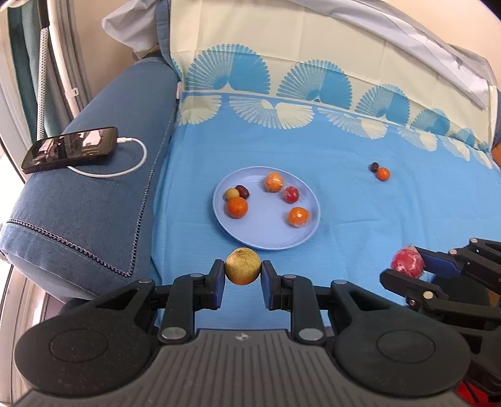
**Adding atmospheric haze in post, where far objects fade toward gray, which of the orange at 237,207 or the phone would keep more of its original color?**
The phone.

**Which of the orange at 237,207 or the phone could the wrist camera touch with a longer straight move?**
The orange.

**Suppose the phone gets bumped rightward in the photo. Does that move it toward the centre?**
Yes.

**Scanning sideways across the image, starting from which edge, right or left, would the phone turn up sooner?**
Left.

